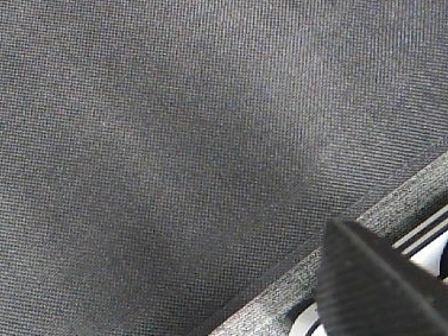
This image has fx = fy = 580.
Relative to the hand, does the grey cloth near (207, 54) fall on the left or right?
right
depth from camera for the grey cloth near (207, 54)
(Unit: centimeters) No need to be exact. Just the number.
32
